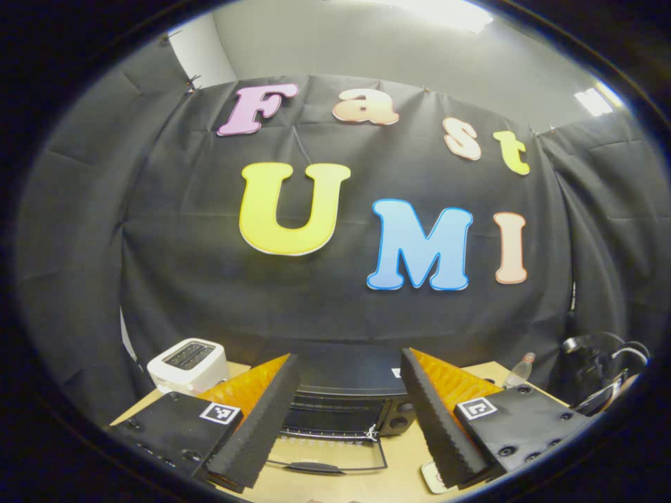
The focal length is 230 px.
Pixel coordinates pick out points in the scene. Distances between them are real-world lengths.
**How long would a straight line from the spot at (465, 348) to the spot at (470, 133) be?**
Close to 1.024 m.

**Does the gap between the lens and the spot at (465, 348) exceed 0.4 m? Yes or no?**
yes

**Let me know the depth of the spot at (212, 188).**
Somewhere near 0.665 m.

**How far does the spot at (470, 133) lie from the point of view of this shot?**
Approximately 0.724 m.

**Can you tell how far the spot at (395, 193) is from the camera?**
It's roughly 0.700 m from the lens.

